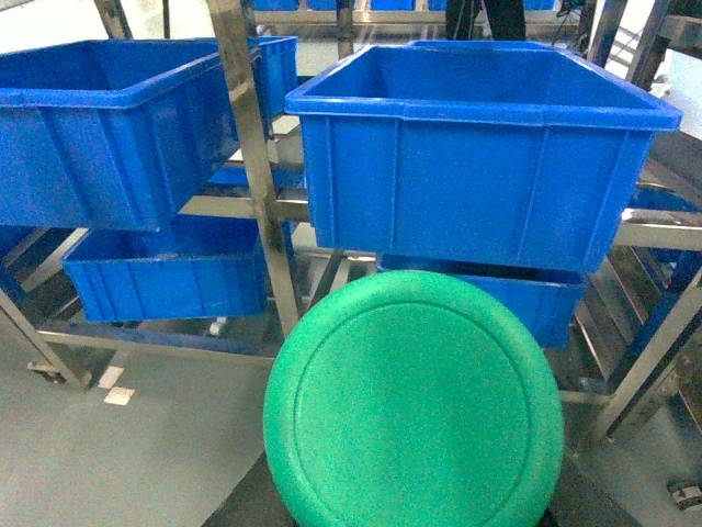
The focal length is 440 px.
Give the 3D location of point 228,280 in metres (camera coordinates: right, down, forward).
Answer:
(-0.293, 0.017, 0.989)

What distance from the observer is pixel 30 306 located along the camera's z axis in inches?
40.49

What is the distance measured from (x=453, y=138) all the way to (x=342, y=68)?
247 mm

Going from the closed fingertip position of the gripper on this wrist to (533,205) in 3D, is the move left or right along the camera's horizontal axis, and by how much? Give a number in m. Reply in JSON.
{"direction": "right", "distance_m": 0.170}

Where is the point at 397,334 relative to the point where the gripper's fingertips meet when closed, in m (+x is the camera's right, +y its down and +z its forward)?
(-0.003, -0.014, -0.035)

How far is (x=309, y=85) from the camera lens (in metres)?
0.470

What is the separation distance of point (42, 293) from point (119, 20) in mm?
767

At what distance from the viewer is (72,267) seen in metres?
0.940

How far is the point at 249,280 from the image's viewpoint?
0.995 metres

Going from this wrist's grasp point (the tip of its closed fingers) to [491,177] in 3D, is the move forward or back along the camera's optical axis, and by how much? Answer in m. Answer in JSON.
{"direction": "forward", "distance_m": 0.334}

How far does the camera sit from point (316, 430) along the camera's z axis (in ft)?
0.210

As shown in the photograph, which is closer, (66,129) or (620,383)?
(66,129)

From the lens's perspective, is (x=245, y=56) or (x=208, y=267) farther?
(x=208, y=267)

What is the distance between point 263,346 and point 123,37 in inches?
38.38

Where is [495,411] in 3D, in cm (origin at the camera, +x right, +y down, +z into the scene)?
(2.2, 2.2, 6.9)

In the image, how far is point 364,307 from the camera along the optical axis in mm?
66

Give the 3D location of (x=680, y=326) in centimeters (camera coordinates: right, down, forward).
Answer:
(55.2, 9.2, 74.1)

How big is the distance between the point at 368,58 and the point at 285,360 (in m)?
0.785

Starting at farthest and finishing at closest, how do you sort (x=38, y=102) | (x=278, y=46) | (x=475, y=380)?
(x=278, y=46)
(x=38, y=102)
(x=475, y=380)

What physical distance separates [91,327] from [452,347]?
1162 millimetres

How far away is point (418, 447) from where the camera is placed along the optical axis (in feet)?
0.216

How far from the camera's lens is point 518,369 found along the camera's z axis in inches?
2.53

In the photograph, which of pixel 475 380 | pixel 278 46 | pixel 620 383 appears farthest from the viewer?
pixel 278 46

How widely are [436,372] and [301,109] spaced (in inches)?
15.37

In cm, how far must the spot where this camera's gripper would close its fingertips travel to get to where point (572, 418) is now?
117.1

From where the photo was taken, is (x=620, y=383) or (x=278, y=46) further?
(x=278, y=46)

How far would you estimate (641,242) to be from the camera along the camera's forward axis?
60.3cm
